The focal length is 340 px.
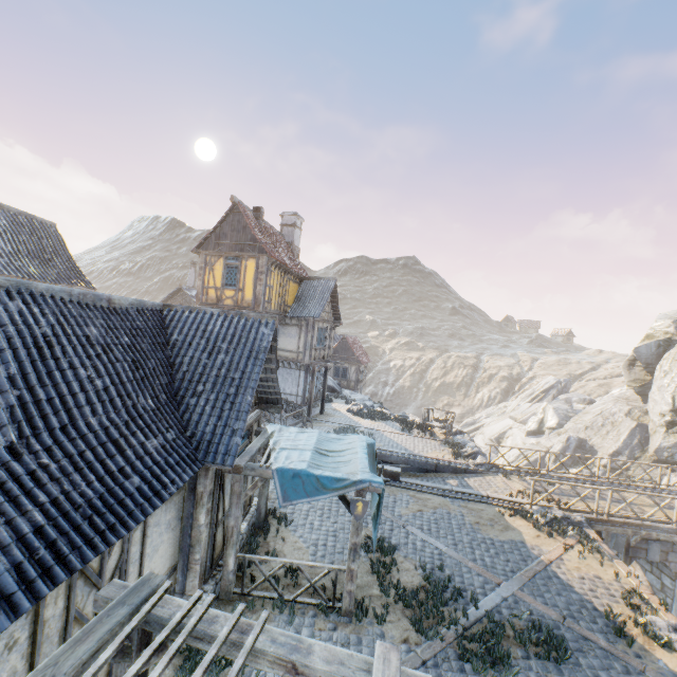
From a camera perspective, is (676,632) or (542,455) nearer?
(676,632)

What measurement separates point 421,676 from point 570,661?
6426 millimetres

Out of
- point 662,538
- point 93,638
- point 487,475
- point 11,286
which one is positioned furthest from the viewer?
point 487,475

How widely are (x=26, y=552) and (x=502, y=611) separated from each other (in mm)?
9587

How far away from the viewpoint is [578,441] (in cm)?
3391

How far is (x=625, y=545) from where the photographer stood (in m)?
13.1

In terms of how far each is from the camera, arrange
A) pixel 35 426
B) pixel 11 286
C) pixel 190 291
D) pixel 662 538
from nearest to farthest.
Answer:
pixel 35 426 → pixel 11 286 → pixel 662 538 → pixel 190 291

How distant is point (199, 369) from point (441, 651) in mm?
7817

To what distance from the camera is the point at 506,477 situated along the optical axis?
16484mm

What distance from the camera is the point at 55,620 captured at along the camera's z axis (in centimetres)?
399

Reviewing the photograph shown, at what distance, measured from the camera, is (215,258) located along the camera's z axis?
19.2 metres

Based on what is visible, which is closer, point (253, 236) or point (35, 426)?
point (35, 426)

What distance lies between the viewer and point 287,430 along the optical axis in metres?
10.3

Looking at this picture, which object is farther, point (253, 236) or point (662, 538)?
point (253, 236)

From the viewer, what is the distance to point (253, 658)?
3.37 m

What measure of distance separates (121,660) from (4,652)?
3.62ft

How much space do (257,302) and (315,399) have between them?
958cm

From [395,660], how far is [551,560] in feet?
32.5

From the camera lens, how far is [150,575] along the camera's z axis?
4.02 meters

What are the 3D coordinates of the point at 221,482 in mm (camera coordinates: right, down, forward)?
(-2669, 3298, 7730)

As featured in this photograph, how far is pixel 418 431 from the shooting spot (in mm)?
23719

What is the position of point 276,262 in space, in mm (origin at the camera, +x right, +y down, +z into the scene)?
(-3499, -4277, 19141)

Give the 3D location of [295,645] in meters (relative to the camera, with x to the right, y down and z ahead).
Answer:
(-0.43, 3.11, 3.43)
